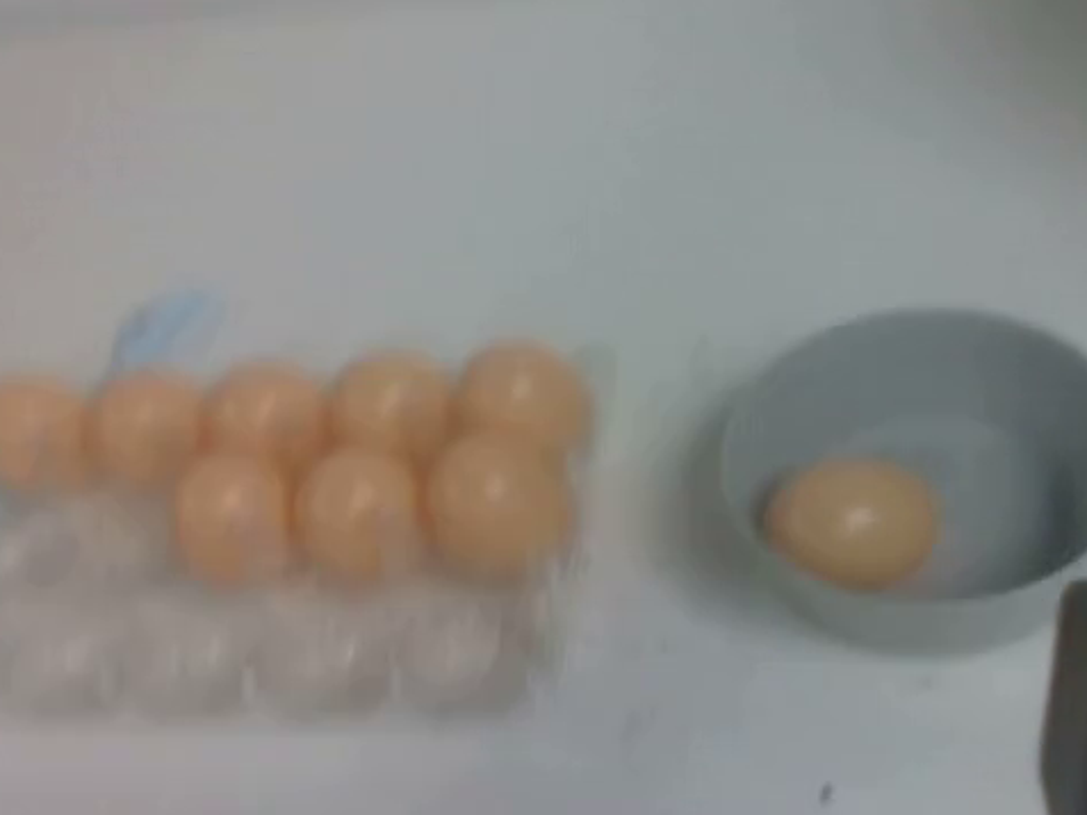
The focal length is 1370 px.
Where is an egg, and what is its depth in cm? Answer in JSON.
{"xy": [855, 522], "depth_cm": 40.1}
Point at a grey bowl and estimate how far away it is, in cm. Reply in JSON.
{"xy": [1017, 431], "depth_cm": 44.5}
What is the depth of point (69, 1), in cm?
76.8
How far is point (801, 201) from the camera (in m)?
0.571
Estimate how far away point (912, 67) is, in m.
0.618
